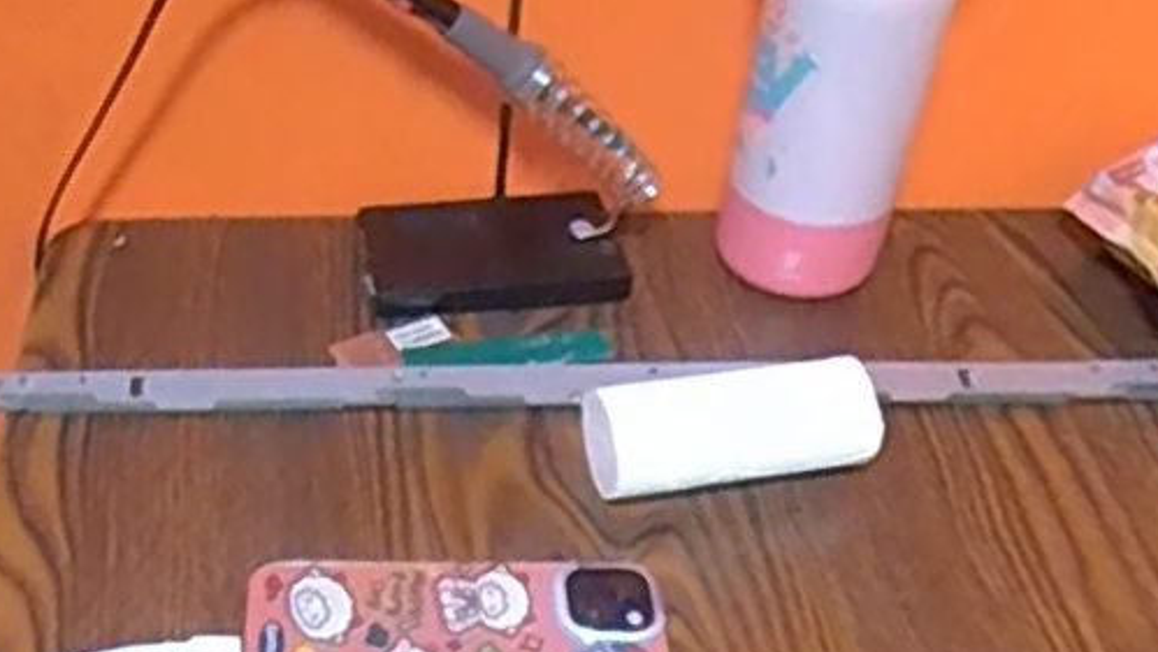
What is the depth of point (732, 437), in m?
0.515
